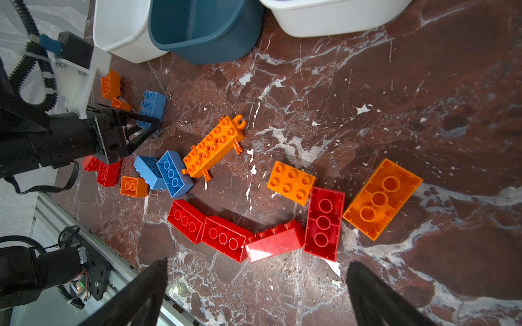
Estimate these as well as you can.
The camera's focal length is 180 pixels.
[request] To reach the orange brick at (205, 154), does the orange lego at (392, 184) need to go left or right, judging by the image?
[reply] left
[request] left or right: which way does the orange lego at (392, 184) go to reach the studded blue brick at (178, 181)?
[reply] left
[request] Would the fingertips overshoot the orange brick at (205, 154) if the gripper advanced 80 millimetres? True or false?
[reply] false
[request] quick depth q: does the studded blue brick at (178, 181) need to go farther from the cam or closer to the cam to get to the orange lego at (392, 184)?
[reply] closer
